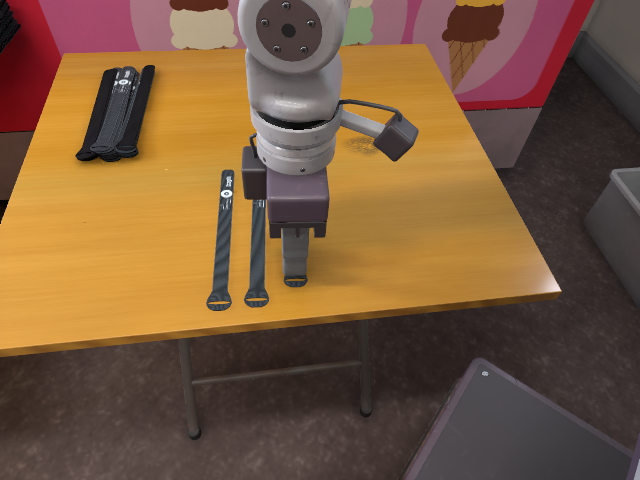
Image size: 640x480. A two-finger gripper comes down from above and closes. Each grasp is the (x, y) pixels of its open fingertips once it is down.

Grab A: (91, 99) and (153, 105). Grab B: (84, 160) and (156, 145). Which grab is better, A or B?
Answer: A

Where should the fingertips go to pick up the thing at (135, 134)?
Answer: [[84, 117], [152, 110]]

